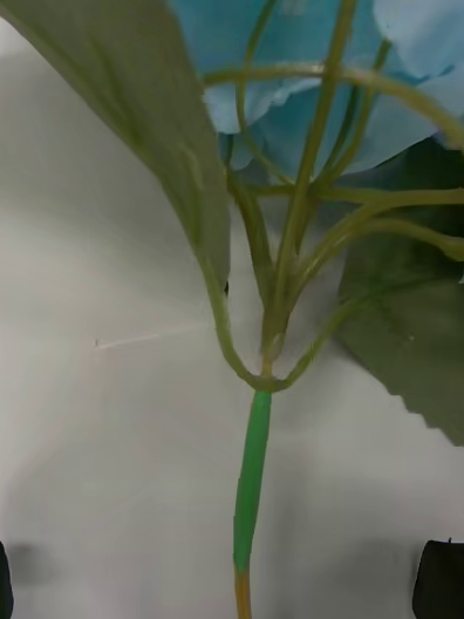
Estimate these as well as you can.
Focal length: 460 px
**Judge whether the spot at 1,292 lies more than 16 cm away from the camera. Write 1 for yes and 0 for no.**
0

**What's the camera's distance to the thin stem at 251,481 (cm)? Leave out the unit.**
11

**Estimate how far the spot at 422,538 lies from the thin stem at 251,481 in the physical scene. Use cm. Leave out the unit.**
4

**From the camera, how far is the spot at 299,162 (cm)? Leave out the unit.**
10

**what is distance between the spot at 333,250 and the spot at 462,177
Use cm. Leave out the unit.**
3

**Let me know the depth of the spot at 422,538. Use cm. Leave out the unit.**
11

